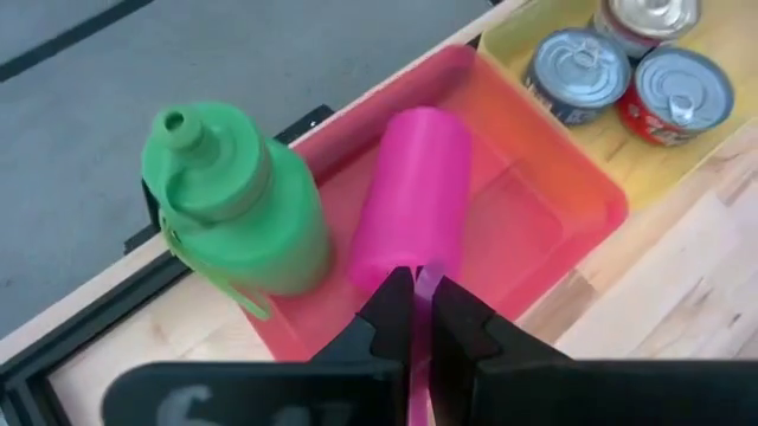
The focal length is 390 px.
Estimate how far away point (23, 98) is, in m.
1.43
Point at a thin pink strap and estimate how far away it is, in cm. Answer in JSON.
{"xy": [423, 284], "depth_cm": 9.2}
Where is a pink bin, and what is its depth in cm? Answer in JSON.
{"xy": [557, 178], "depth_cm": 31.4}
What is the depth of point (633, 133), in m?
0.36
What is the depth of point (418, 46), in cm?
151.2
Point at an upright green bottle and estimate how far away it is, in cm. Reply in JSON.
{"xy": [231, 194], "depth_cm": 13.9}
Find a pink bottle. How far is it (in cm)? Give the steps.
Pixel: (413, 194)
Opposite edges: (368, 195), (465, 210)
Apparent span = √((465 − 368)² + (210 − 195)²) = 98 px
True span ≈ 6.8 cm
Depth = focal length × true span / apparent span = 390 × 6.8 / 98 = 27.1 cm
